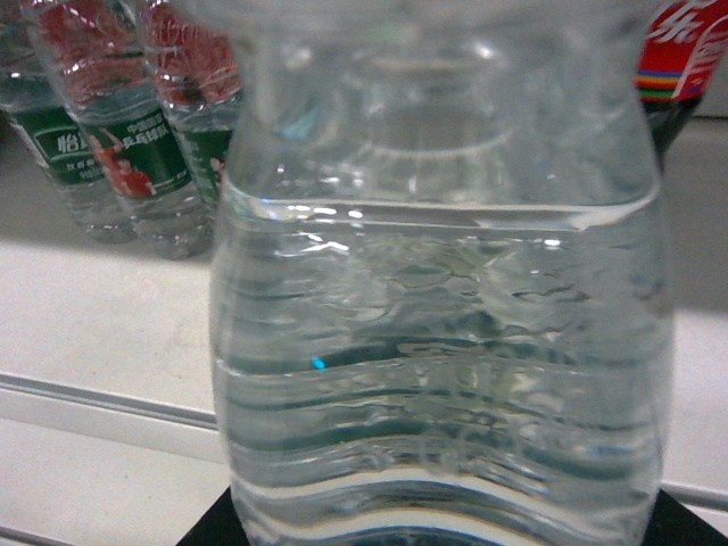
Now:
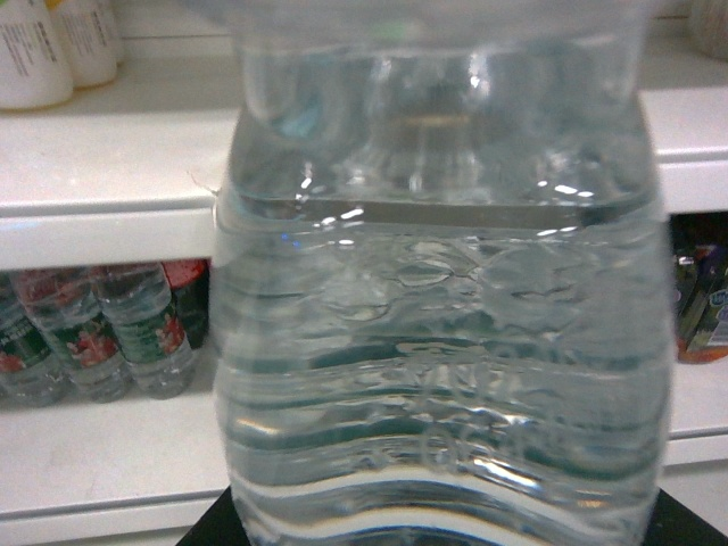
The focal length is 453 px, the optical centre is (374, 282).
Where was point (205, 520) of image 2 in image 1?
on the gripper
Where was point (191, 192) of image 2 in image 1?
out of view
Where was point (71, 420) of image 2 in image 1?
[207, 285]
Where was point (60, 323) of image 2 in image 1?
[207, 118]
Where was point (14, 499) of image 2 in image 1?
[125, 376]
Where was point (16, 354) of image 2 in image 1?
[146, 169]
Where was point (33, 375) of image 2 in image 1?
[166, 210]
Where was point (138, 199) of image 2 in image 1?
out of view
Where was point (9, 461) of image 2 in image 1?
[128, 321]
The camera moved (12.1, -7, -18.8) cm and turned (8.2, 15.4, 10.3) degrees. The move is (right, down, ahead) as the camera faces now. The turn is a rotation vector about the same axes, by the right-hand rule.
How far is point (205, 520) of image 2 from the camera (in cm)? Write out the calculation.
Same point in image 1: it moves with the camera, so can't triangulate
Depth ~ 8.7 cm
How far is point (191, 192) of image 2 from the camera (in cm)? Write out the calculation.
Same point in image 1: out of view, so can't triangulate
Depth ~ 23.4 cm
